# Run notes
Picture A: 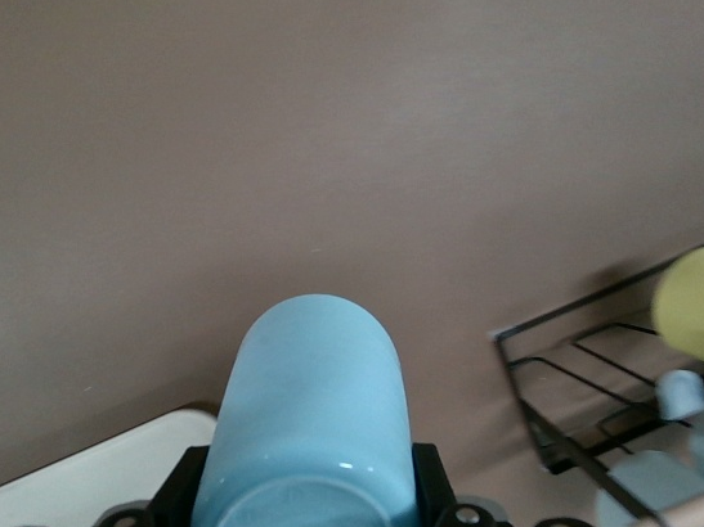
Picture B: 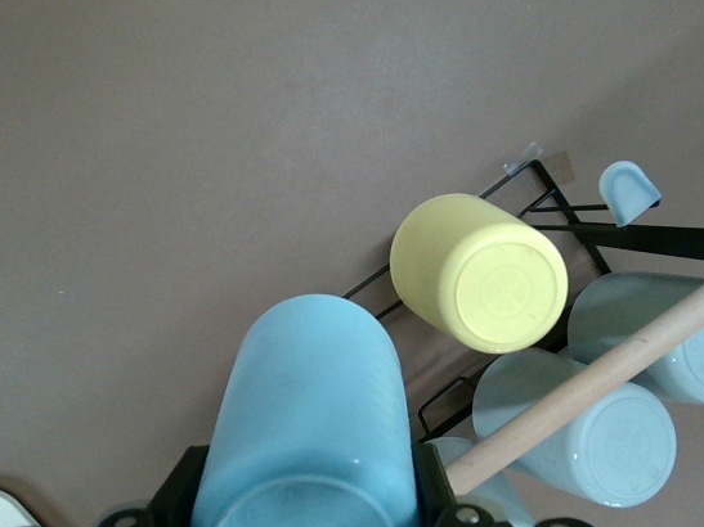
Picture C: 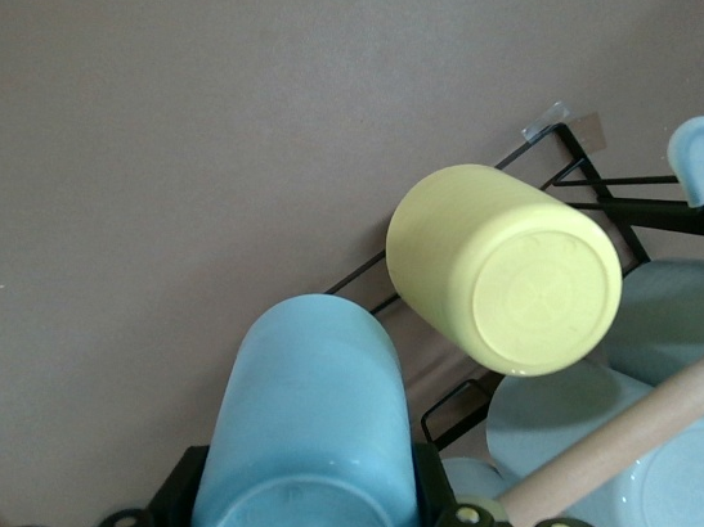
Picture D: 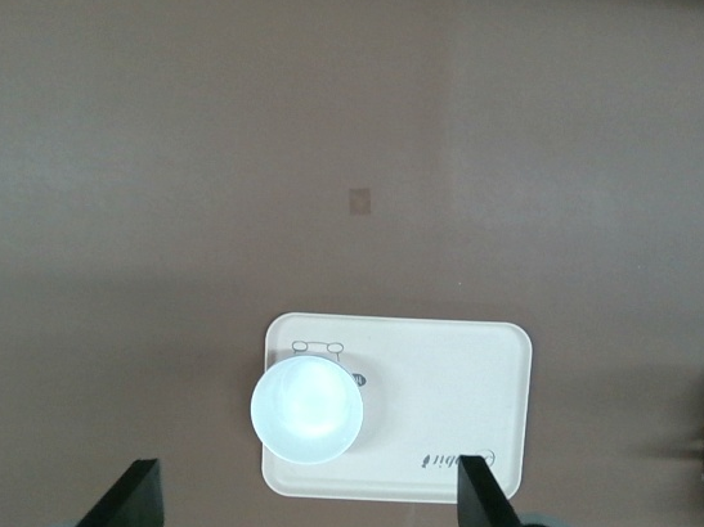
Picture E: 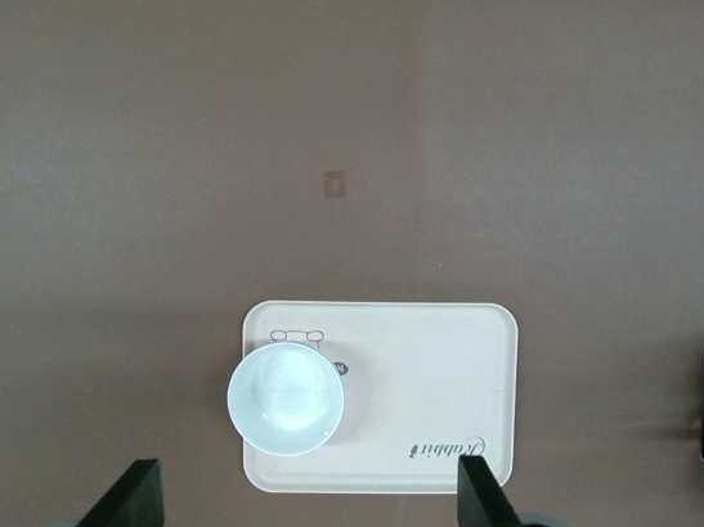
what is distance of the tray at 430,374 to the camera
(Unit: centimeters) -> 56.3 cm
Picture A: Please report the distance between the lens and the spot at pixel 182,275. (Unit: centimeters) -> 38.1 cm
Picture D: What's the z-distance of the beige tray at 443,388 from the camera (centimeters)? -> 58.2 cm
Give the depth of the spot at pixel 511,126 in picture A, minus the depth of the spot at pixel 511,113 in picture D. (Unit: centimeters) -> -17.0 cm
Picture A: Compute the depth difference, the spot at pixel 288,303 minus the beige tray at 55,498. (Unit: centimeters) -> -20.1 cm
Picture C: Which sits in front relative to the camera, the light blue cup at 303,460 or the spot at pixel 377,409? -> the light blue cup at 303,460
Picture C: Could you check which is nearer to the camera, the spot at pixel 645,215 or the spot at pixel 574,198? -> the spot at pixel 645,215
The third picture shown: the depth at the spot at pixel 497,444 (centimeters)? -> 23.8 cm
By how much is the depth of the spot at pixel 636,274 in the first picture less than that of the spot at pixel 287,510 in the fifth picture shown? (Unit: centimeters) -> 15.3 cm
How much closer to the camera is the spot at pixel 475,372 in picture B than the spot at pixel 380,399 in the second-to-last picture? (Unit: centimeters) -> 19.6 cm
